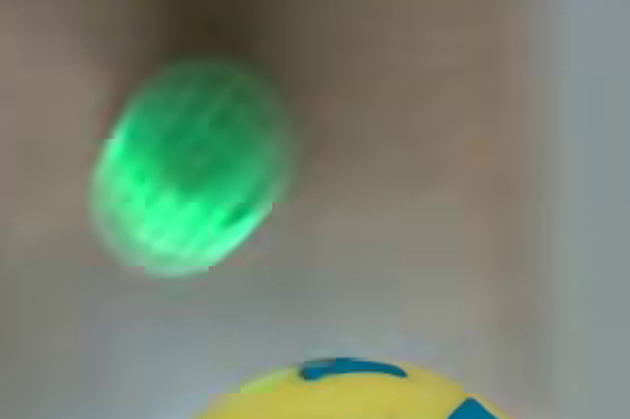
Length of the green ball (longest side)? Use m. Leave out the unit. 0.077
Would the green ball make it through a 0.03 m-wide passage? (Y/N) N
How much distance separates the camera from the green ball? Use m. Leave out the unit. 0.193
